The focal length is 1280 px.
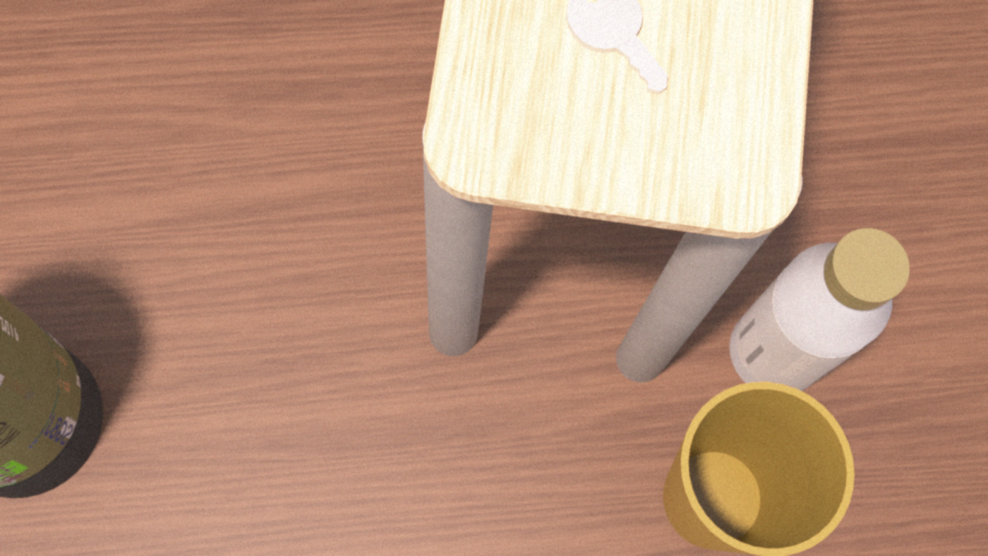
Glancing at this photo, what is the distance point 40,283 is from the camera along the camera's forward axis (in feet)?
2.07

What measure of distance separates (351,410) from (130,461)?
107mm

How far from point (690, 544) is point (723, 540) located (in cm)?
10.6

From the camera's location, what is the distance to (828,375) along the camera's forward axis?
63.3 cm

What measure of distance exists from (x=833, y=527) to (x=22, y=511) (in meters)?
0.37

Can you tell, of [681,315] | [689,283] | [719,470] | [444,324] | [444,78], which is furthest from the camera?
[719,470]

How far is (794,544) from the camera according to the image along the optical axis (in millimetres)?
508

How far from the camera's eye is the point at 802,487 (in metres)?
0.56

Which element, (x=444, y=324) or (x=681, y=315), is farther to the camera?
(x=444, y=324)

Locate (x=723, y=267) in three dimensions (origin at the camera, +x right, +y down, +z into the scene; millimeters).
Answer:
(79, -4, 442)

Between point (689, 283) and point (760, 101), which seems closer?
point (760, 101)

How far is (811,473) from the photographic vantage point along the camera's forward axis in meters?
0.55

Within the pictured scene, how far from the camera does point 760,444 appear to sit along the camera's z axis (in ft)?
1.92

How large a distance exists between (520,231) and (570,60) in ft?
0.83

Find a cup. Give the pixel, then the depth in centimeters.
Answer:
(760, 473), 60.4 centimeters

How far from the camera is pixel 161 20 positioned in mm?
672

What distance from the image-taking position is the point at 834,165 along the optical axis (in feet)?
2.18

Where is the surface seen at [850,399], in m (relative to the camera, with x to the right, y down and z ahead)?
(0.176, 0.060, 0.630)
